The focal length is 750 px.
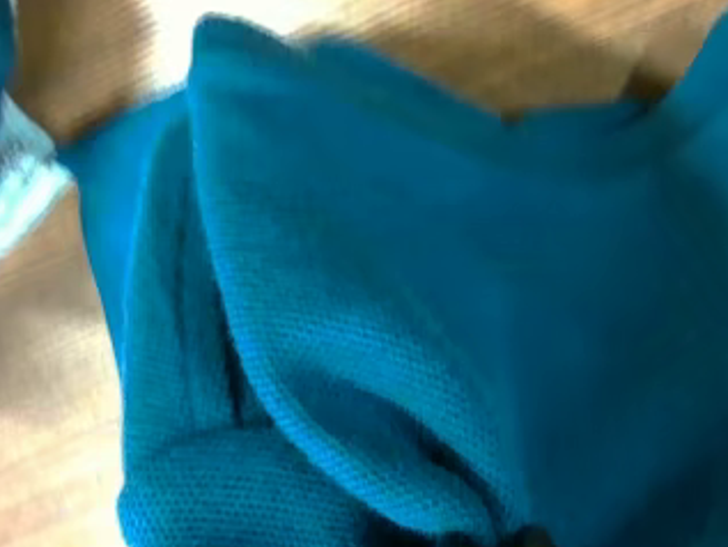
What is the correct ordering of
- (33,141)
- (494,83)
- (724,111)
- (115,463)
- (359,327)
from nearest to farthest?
(359,327) < (724,111) < (494,83) < (33,141) < (115,463)

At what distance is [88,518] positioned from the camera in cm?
30.7

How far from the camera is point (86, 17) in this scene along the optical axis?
0.800 ft

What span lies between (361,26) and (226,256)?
0.438ft

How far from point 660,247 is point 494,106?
0.067 metres

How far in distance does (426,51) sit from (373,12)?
0.061 ft

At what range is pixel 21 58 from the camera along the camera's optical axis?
253mm

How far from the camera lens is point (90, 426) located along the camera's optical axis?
292 millimetres

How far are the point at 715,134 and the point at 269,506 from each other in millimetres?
162

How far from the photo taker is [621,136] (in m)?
0.210

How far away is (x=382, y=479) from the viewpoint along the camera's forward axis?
0.097 meters

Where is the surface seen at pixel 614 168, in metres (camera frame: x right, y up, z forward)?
(0.071, 0.030, 0.204)

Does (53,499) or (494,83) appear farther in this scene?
(53,499)

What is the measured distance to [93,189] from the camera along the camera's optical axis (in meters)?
0.254

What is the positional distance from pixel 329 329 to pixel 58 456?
9.04 inches

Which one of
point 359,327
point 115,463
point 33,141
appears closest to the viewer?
point 359,327

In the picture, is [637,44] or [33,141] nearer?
[637,44]

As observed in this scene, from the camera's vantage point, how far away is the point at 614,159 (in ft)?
0.674

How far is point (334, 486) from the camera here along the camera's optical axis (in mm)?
105

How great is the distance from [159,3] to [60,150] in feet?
0.188

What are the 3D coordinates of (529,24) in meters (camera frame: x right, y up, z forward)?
(0.048, 0.072, 0.213)

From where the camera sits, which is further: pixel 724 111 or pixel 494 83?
pixel 494 83

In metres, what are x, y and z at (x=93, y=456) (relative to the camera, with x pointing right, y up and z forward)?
(-0.098, -0.068, 0.296)
